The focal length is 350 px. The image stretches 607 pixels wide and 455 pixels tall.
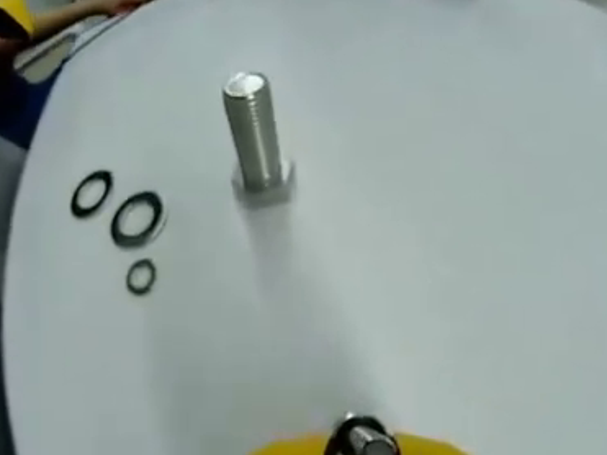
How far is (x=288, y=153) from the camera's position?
0.195m

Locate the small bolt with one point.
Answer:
(370,447)

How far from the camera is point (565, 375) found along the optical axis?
121 mm

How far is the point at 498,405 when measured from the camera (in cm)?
11.9

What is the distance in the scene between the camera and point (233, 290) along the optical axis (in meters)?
0.155

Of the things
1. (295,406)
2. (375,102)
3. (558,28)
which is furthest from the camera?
(558,28)

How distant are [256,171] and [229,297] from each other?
0.197 feet

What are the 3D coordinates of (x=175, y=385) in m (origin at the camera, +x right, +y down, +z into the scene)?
(-0.059, 0.067, 0.135)

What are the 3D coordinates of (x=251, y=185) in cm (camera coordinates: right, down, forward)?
(-2.7, -2.1, 17.4)

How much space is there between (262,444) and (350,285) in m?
0.080

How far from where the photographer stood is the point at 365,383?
0.130 metres

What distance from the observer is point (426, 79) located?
23.0 centimetres

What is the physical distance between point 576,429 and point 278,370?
149mm

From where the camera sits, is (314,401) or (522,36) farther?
(522,36)

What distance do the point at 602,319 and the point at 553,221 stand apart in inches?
2.57

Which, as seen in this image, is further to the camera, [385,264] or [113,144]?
[113,144]

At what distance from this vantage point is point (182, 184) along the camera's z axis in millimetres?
190

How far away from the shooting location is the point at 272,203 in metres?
0.178
